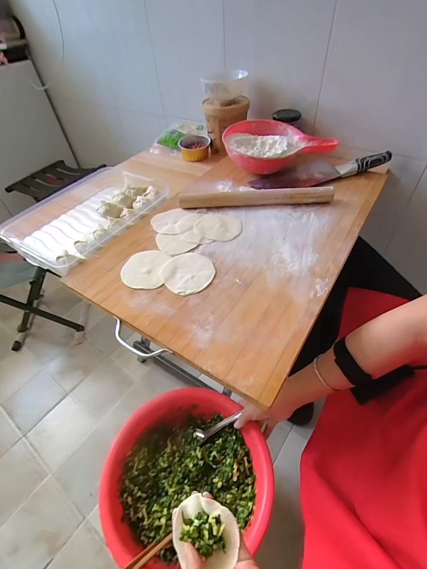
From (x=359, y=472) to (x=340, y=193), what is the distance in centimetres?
47.0

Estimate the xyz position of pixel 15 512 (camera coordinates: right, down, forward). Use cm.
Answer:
(-50.9, 58.6, 70.7)

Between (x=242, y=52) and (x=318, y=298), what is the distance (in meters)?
0.679

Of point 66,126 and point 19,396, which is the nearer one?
point 19,396

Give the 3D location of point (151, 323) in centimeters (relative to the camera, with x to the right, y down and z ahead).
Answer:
(-8.0, 5.0, 35.6)

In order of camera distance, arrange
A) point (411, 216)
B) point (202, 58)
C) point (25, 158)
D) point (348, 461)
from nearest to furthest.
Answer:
point (348, 461)
point (411, 216)
point (202, 58)
point (25, 158)

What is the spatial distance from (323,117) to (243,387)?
0.639m

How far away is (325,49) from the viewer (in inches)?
22.07

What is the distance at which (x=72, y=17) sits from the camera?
837 mm

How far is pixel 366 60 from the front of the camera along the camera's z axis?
0.648 metres

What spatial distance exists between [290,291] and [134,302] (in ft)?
0.715

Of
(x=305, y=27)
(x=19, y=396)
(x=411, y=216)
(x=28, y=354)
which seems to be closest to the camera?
(x=305, y=27)

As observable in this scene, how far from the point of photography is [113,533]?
0.410 meters

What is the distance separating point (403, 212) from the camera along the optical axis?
2.240ft

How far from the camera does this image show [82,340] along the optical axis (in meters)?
1.036

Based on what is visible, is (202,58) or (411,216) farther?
(202,58)

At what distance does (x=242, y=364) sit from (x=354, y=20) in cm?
61.1

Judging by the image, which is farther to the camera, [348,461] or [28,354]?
[28,354]

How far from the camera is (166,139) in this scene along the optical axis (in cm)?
78.3

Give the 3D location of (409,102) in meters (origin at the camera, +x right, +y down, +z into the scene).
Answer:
(0.472, -0.438, 0.664)

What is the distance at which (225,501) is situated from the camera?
1.547 ft

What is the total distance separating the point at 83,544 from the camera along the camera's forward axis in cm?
64.8

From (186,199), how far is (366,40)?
506 mm
